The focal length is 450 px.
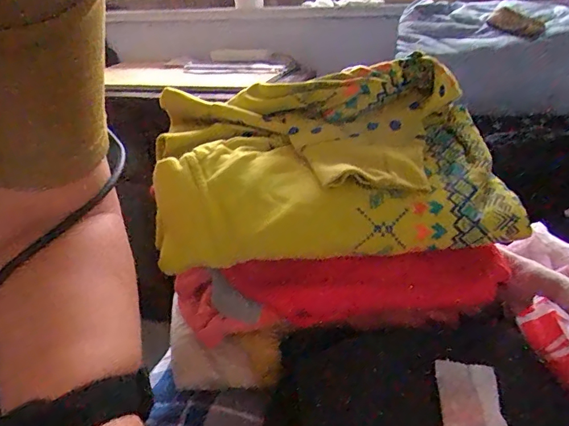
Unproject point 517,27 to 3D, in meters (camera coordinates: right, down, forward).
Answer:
(0.462, -0.368, 0.899)

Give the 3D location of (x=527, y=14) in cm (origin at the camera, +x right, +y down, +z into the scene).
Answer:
(48.8, -40.0, 91.2)

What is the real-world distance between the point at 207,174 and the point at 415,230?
15.8 cm

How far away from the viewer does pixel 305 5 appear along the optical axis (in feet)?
5.132

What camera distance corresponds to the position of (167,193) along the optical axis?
1.121 ft

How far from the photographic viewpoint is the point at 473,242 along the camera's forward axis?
1.127 ft

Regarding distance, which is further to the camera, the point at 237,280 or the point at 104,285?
the point at 237,280

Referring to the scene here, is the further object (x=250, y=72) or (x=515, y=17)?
(x=250, y=72)

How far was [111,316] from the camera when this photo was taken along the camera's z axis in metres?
0.256

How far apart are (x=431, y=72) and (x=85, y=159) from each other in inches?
12.24

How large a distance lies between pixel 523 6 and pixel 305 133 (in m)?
0.839

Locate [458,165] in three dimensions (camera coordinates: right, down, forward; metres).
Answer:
(0.143, -0.039, 0.372)

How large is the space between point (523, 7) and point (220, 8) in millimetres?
1015

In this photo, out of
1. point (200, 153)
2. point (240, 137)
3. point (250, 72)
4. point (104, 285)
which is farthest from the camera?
point (250, 72)

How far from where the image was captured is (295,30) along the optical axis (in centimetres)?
161.4

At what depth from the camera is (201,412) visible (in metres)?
0.406

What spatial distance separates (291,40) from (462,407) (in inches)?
59.69

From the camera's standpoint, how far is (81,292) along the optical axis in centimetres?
25.5

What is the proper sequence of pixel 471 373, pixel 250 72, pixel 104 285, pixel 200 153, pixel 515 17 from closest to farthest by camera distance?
pixel 104 285 < pixel 471 373 < pixel 200 153 < pixel 515 17 < pixel 250 72

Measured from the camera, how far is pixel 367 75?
416mm

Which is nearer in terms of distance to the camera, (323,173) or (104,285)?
(104,285)

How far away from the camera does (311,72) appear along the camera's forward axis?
59.78 inches

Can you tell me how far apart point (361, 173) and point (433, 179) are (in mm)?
60
